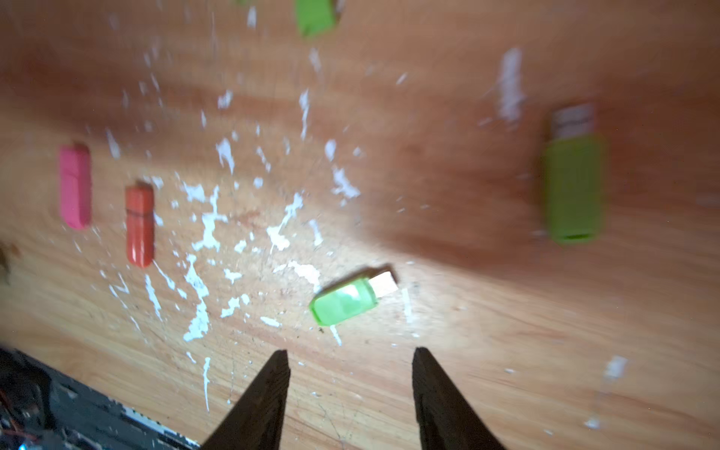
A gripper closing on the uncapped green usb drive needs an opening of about 19 millimetres.
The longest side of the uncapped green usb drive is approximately 55 millimetres.
